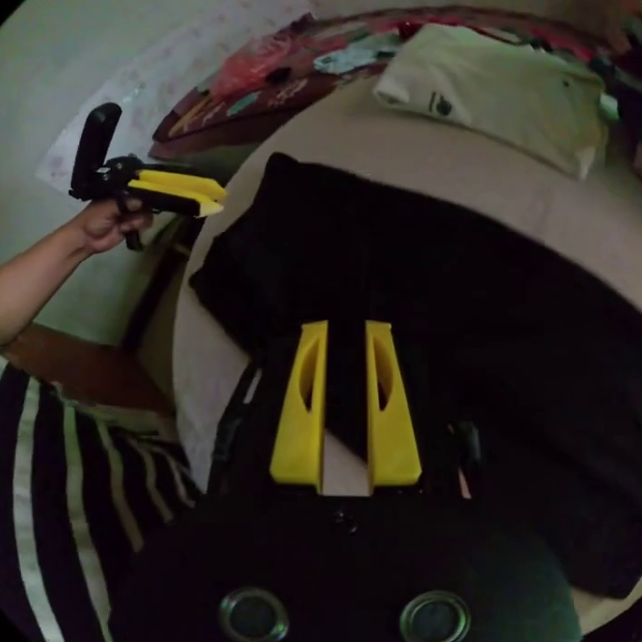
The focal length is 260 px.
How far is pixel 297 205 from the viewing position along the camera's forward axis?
0.429 m

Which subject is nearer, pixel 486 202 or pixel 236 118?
pixel 486 202

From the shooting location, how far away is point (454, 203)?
322 millimetres

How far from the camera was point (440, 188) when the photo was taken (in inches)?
13.36

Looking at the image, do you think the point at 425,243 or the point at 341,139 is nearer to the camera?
the point at 425,243

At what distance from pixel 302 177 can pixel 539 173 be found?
1.382 ft

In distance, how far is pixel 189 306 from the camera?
483mm

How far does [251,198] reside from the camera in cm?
52.4

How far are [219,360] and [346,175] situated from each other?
0.380 m

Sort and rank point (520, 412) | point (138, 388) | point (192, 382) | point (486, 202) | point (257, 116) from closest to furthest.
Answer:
point (520, 412), point (486, 202), point (192, 382), point (257, 116), point (138, 388)

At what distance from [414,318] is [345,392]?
0.121 m

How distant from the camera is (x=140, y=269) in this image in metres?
2.087

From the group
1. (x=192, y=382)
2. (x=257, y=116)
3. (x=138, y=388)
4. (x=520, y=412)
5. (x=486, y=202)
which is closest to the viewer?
(x=520, y=412)

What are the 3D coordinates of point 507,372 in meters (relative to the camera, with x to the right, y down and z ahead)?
(0.201, 0.055, 0.227)

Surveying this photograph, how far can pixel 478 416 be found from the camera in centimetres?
23.3

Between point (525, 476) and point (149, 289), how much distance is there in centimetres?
285.4

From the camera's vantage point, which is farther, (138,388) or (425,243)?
(138,388)

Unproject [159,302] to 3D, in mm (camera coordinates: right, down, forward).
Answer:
(-1622, -194, 2311)

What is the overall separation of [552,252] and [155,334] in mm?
2715

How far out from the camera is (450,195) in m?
0.329

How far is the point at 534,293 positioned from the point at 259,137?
1.369 metres

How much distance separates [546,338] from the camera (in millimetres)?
216

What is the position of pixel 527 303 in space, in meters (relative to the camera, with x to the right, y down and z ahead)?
(0.238, -0.023, 0.236)
